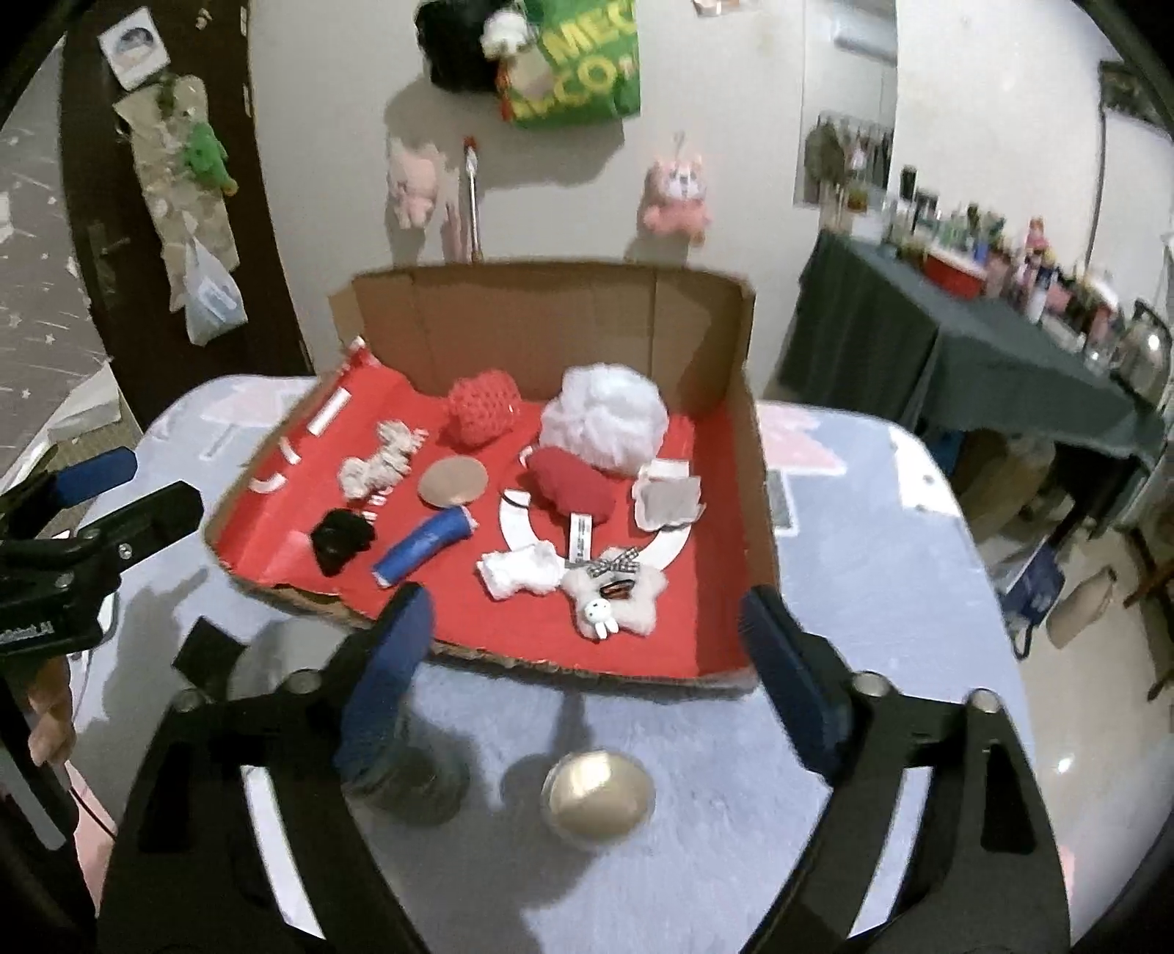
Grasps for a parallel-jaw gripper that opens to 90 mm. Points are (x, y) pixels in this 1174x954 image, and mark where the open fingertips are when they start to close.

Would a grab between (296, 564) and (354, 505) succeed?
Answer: No

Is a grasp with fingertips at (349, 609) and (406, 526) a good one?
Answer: No

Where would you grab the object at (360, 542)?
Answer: [[314, 589], [373, 513]]

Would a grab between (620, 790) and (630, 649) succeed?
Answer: No

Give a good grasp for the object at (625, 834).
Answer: [[524, 790], [672, 812]]

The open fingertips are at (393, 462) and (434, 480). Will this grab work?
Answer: No

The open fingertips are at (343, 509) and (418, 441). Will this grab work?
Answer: Yes

